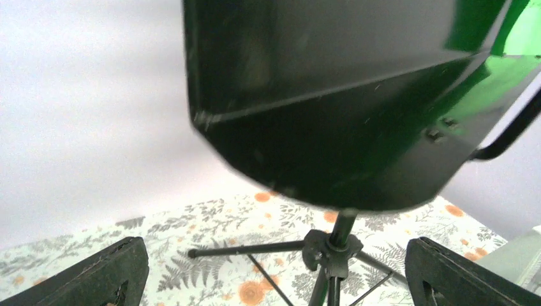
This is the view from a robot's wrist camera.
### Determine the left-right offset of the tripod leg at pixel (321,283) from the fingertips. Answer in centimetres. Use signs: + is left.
-5.3

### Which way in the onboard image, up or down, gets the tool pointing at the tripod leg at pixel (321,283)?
down

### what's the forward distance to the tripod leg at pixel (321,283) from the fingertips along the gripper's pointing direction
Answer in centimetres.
14.8

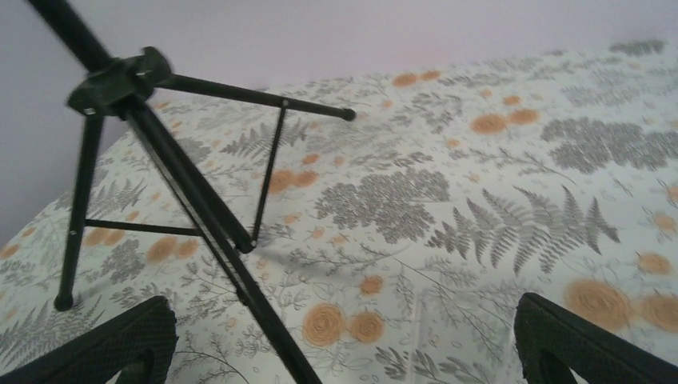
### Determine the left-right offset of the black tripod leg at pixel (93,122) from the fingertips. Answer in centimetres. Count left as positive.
18.8

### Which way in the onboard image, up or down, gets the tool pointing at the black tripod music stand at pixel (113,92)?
up

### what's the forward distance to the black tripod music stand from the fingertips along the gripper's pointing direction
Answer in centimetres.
14.6

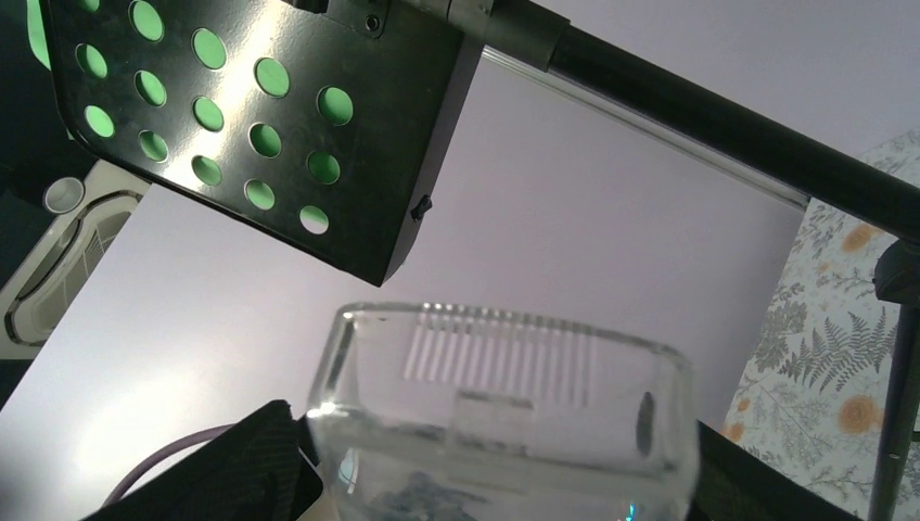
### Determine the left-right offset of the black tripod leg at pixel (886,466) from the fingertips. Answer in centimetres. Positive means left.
-25.9

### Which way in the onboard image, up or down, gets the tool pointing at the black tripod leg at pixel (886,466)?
down

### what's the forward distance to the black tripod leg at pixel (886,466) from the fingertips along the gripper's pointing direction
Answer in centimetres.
14.2

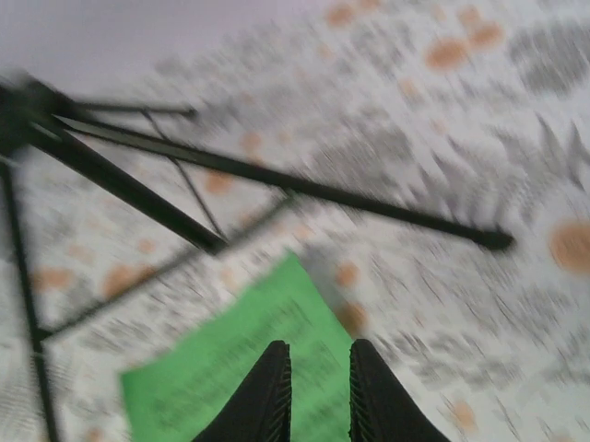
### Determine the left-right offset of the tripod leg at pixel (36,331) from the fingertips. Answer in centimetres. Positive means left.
20.9

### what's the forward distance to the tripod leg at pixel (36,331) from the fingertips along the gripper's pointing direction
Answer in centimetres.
14.6

